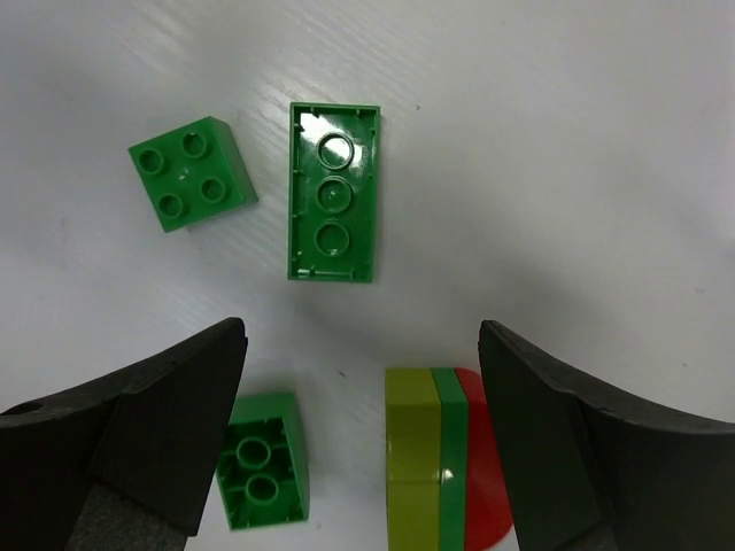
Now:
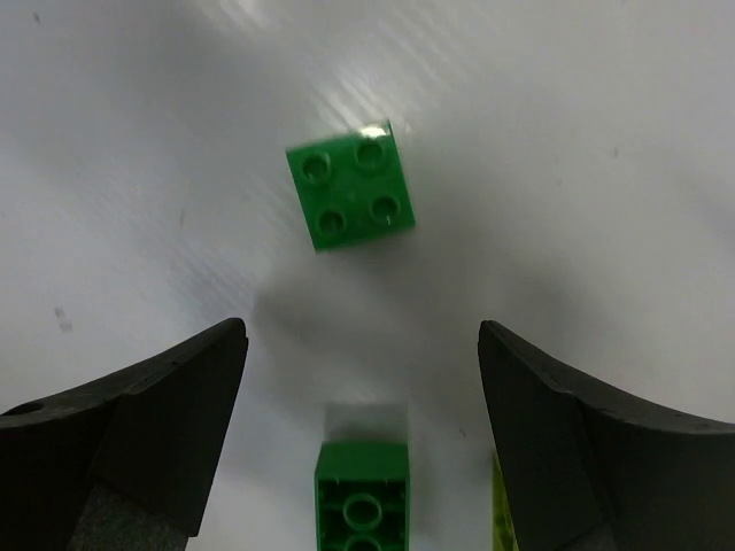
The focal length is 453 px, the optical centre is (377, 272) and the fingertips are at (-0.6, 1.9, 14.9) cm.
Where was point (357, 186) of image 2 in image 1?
[188, 171]
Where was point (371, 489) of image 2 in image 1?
[259, 432]
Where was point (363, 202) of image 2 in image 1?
[195, 184]
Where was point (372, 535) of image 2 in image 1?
[268, 473]
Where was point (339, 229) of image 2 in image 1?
[180, 209]
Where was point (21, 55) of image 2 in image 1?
out of view
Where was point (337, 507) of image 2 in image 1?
[232, 452]
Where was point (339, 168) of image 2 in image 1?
[172, 158]
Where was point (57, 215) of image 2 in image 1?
out of view
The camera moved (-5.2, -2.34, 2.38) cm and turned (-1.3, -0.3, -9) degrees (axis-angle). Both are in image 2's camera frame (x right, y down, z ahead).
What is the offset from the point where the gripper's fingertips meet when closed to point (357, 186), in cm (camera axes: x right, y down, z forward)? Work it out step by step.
Match in image 1: (188, 171)
Lens distortion: small
Corrected for the turn = (188, 171) rotated by (1.3, 0.3, 9) degrees = (209, 132)
Shift in x = 209 - 357 = -148 px
Pixels from centre = 209 - 377 = -168 px
Depth = (focal length × move right - pixels from centre × move ahead) / shift = (453 × (-5.2) - (-168) × 2.38) / (-148) = (-2355.6 - (-399.84)) / (-148) = -1955.76 / (-148) = 13.2 cm
Right of the camera = (x - centre x) × depth / focal length = (357 - 377) × 13.2 / 453 = -0.6 cm
Down from the camera = (y - centre y) × depth / focal length = (186 - 272) × 13.2 / 453 = -2.5 cm
From the fingertips = (right, down, depth) - fingertips = (-0.6, -2.5, 13.2) - (-0.6, 1.9, 14.9) = (0.0, -4.4, -1.7) cm
Would the fingertips close on that exact spot? no
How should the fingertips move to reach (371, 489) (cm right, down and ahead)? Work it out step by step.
Match in image 1: (259, 432)
Lens distortion: small
Corrected for the turn = (259, 432) rotated by (1.3, 0.3, 9) degrees = (240, 400)
Shift in x = 240 - 371 = -131 px
Pixels from centre = 240 - 377 = -137 px
Depth = (focal length × move right - pixels from centre × move ahead) / shift = (453 × (-5.2) - (-137) × 2.38) / (-131) = (-2355.6 - (-326.06)) / (-131) = -2029.54 / (-131) = 15.5 cm
Right of the camera = (x - centre x) × depth / focal length = (371 - 377) × 15.5 / 453 = -0.2 cm
Down from the camera = (y - centre y) × depth / focal length = (489 - 272) × 15.5 / 453 = 7.4 cm
From the fingertips = (right, down, depth) - fingertips = (-0.2, 7.4, 15.5) - (-0.6, 1.9, 14.9) = (0.4, 5.5, 0.6) cm
Would the fingertips close on that exact spot? no
